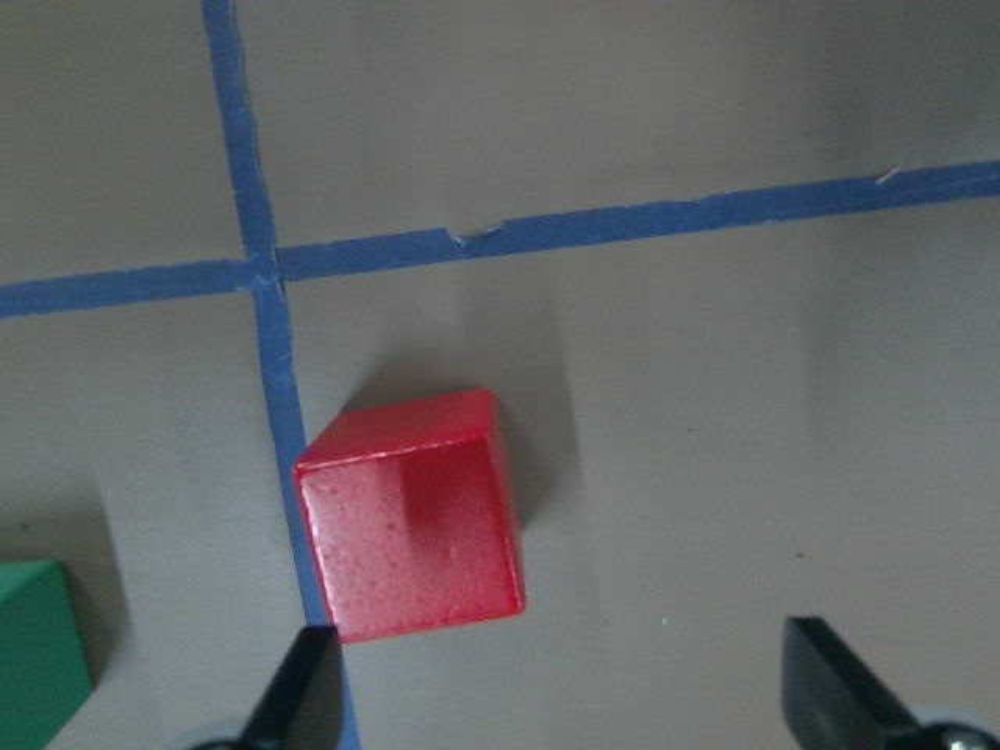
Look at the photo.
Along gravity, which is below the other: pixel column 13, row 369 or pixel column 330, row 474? pixel column 13, row 369
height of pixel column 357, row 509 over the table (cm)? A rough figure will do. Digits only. 5
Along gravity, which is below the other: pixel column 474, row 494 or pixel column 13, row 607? pixel column 13, row 607
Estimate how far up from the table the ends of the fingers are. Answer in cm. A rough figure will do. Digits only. 7
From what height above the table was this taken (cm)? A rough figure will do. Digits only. 21
